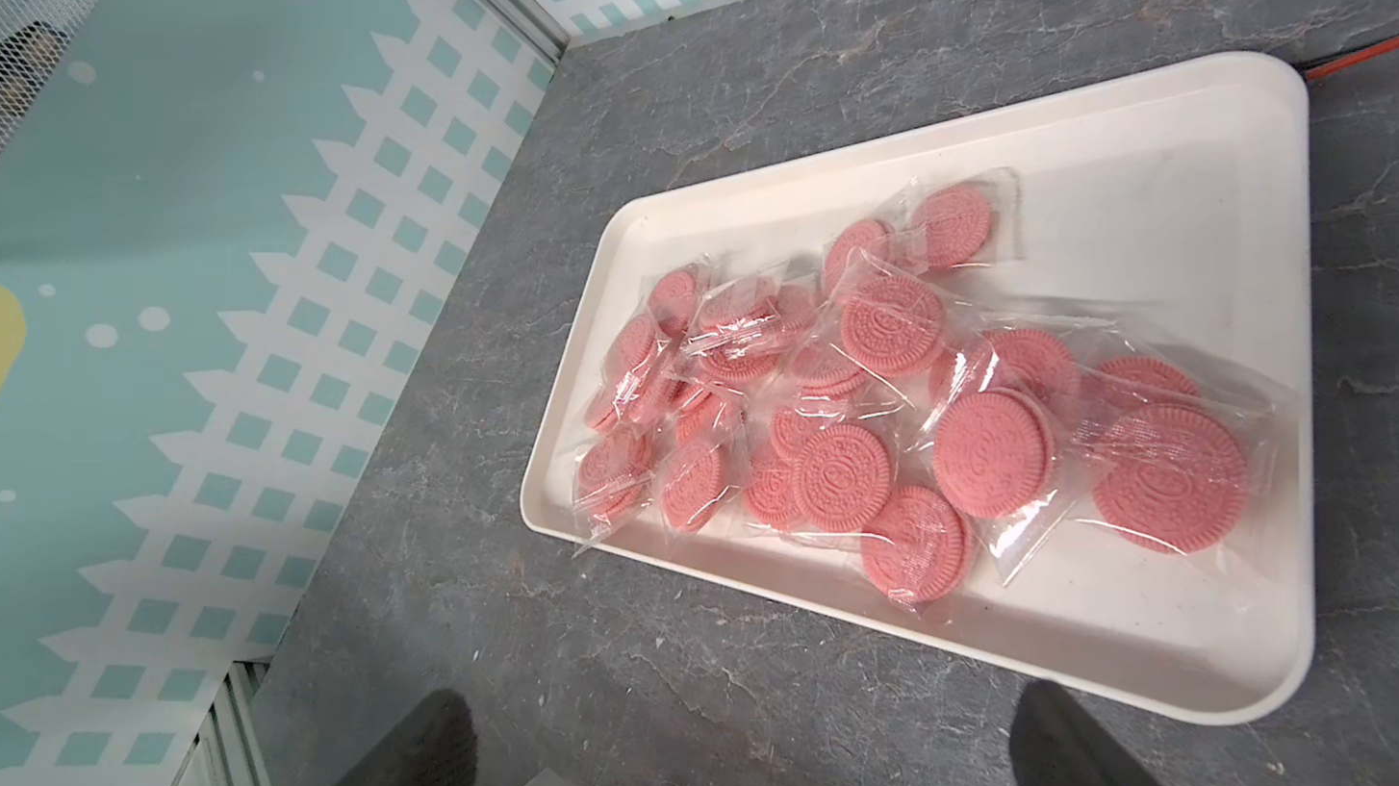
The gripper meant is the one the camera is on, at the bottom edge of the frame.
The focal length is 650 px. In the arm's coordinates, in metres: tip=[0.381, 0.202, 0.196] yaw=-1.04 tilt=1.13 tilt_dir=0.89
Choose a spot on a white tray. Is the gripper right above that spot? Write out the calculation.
White tray: pixel (1162, 160)
Spot straight below the gripper: (1056, 772)
Gap right in the picture ≈ 0.095 m
Gap up in the picture ≈ 0.207 m
Picture right, in the arm's axes = (cos(yaw), sin(yaw)) = (cos(-1.04), sin(-1.04)) = (0.506, -0.862)
Picture up, in the arm's axes = (-sin(yaw), cos(yaw)) = (0.862, 0.506)
Move = gap right × picture right + gap up × picture up = 0.095 × (0.506, -0.862) + 0.207 × (0.862, 0.506) = (0.227, 0.023) m
Goal = tip + move = (0.381, 0.202) + (0.227, 0.023) = (0.608, 0.225) m
Distance to move = √(0.227² + 0.023²) = 0.228 m
Lined up (within 0.02 m)? 0.228 ≥ 0.02, so no
